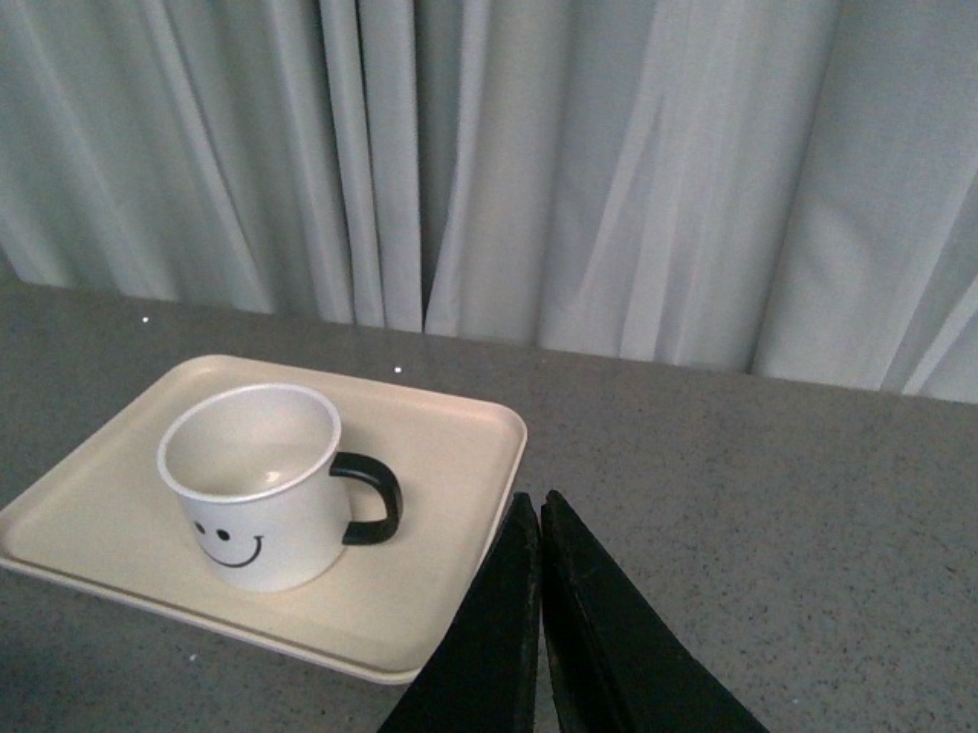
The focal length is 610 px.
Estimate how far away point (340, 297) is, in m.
0.59
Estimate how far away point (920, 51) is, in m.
0.35
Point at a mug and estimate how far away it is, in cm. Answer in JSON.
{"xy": [249, 458], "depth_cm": 37.3}
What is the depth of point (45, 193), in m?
0.63
